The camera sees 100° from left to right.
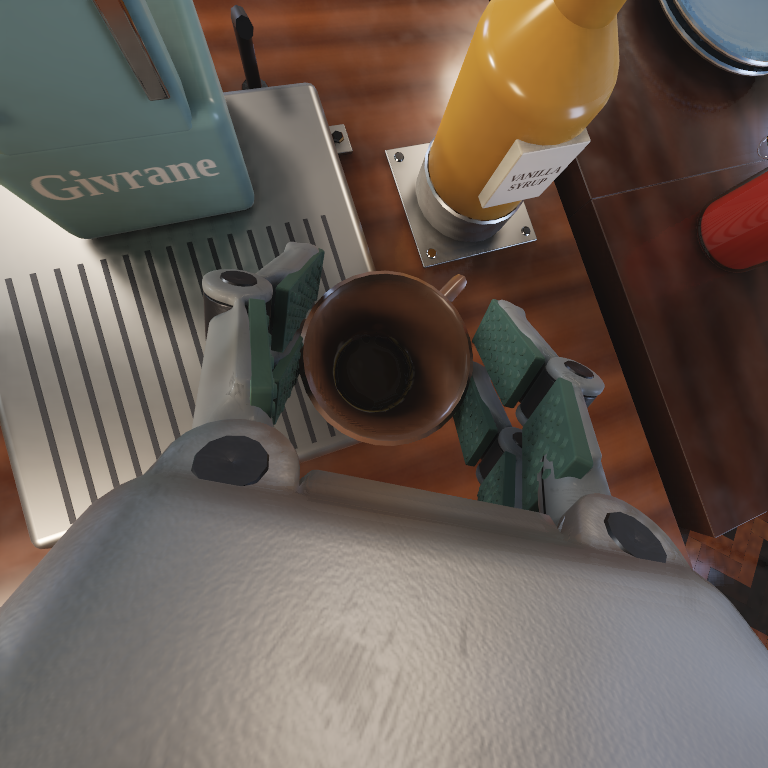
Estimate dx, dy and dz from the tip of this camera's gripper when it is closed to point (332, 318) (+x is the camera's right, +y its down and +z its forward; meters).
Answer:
(-0.026, -0.014, 0.013)

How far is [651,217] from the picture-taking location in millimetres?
296

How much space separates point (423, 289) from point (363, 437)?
0.217ft

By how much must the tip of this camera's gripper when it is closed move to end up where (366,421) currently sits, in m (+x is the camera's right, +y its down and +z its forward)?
(-0.012, 0.032, 0.020)

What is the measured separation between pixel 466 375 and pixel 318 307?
6.6cm

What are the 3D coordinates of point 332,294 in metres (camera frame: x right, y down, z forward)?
(-0.021, -0.036, 0.128)

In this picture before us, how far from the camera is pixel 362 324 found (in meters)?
0.168

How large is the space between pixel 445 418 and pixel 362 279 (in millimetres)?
66

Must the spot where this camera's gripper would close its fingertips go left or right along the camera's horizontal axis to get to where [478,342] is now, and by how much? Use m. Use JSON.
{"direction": "right", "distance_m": 0.035}

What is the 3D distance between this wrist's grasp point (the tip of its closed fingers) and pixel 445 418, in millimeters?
36

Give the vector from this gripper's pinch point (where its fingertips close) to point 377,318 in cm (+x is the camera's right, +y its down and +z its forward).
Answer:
(-0.7, -1.9, 3.7)

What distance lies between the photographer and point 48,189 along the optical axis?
0.483 feet

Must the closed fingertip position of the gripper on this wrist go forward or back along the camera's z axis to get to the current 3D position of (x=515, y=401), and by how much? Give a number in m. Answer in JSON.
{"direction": "back", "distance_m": 0.025}

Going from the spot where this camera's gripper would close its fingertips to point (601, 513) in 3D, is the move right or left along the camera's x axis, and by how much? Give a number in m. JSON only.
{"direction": "right", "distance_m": 0.029}

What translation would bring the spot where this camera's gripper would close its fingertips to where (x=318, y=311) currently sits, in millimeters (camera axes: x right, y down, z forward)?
(-30, -14, -1)

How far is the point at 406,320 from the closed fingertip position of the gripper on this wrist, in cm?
3.7

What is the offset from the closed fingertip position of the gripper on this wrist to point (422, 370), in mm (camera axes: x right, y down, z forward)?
(17, 8, 43)

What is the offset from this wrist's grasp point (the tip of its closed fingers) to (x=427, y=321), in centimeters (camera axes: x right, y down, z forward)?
(1.7, -1.5, 2.3)

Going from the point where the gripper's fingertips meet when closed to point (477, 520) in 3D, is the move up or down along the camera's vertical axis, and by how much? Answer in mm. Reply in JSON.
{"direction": "down", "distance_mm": 34}

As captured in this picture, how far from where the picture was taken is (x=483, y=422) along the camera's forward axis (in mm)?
116
